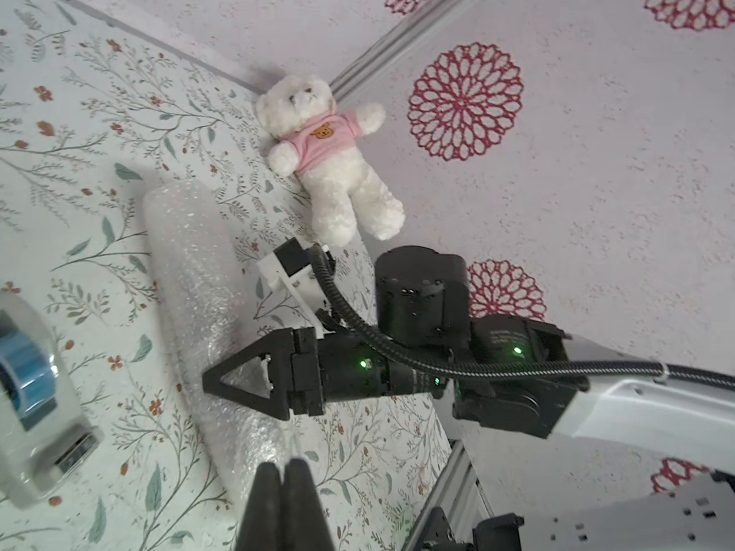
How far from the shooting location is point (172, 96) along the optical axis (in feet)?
1.546

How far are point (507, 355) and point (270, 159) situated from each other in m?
0.448

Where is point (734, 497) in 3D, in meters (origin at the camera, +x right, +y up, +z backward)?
(0.306, -0.177, -0.422)

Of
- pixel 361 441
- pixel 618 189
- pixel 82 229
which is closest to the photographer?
pixel 82 229

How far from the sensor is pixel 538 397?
1.053 ft

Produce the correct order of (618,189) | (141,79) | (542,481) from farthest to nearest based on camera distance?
(542,481) > (618,189) > (141,79)

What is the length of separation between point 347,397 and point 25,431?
22.2cm

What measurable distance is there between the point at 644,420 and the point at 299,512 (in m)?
0.323

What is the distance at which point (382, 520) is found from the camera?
51.8 cm

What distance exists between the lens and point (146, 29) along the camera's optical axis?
49.5 centimetres

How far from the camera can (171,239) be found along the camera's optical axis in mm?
353

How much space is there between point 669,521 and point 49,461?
52.2cm

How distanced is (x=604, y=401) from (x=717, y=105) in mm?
591

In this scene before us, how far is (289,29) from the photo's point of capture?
65.6 centimetres

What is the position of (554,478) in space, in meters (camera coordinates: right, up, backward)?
(0.328, -0.346, -0.825)

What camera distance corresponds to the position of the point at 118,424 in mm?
271

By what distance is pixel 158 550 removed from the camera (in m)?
0.267

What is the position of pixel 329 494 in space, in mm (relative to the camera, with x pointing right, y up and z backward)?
(-47, -226, -448)

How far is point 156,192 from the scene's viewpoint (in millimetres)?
356

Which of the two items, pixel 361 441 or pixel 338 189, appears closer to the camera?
pixel 361 441

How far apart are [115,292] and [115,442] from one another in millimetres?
114

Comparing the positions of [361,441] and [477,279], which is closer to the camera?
[361,441]

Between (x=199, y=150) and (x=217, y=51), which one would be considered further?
(x=217, y=51)
